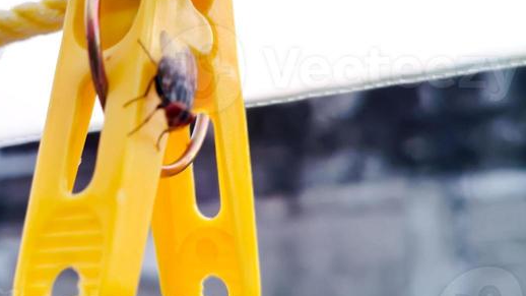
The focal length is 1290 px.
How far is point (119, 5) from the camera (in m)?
0.15
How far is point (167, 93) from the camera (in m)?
0.14
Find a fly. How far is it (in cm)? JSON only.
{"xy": [171, 86], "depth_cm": 13.7}
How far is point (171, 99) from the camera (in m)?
0.14
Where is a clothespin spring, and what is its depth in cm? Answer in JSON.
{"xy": [97, 47], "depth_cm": 14.0}
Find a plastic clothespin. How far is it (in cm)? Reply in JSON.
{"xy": [131, 144], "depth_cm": 13.4}
